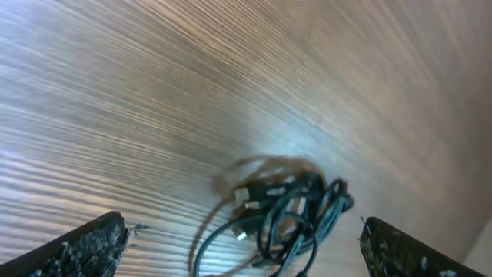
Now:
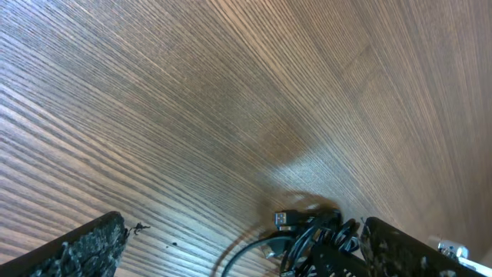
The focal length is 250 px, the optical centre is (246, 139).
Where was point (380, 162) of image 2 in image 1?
[357, 110]
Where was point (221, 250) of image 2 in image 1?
[190, 241]
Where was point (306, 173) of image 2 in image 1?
[268, 139]
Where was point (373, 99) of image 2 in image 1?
[328, 39]
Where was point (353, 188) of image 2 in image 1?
[332, 145]
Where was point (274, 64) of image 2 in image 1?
[184, 19]
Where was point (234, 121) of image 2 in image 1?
[155, 97]
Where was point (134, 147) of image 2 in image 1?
[37, 149]
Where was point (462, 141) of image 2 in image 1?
[453, 69]
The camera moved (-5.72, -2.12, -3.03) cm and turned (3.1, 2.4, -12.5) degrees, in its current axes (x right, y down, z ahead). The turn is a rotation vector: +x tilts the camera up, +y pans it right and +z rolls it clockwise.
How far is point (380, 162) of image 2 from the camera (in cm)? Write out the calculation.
Same point in image 1: (357, 110)
Lens distortion: small
With the camera's turn undone = (357, 110) rotated by (-3.1, -2.4, 12.5) degrees = (347, 147)
Disparity in x = 347 - 380 = -33 px
Pixels from centre = 347 - 246 = 101 px
Depth = (focal length * move right - pixels from centre * move ahead) / disparity = (250 * (-5.72) - 101 * (-3.03)) / (-33) = (-1430 - (-306.03)) / (-33) = -1123.97 / (-33) = 34.1 cm
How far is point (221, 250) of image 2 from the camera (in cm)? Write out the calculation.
Same point in image 1: (190, 241)
Lens distortion: small
With the camera's turn undone = (190, 241) rotated by (-3.1, -2.4, 12.5) degrees = (154, 242)
Disparity in x = 154 - 221 = -67 px
Pixels from centre = 154 - 246 = -92 px
Depth = (focal length * move right - pixels from centre * move ahead) / disparity = (250 * (-5.72) - (-92) * (-3.03)) / (-67) = (-1430 - 278.76) / (-67) = -1708.76 / (-67) = 25.5 cm
